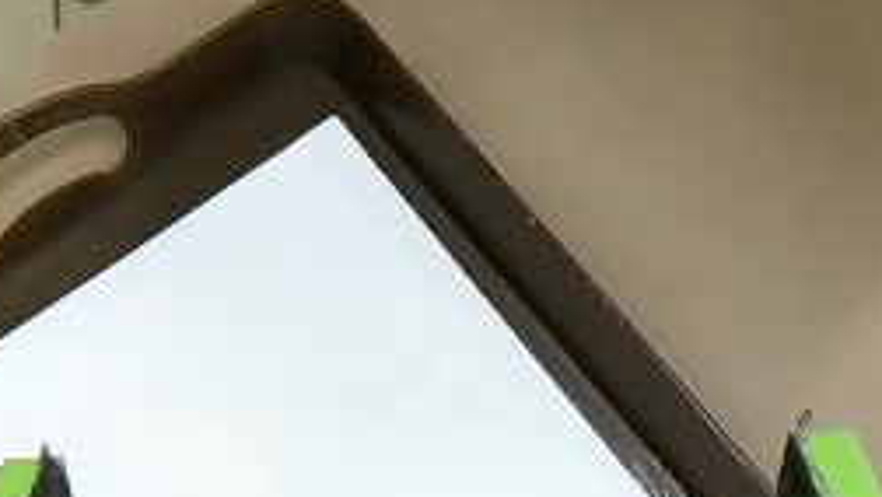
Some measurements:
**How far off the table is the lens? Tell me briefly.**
The lens's height over the table is 18.6 in.

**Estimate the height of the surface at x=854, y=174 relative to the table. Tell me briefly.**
The surface at x=854, y=174 is 0.0 in above the table.

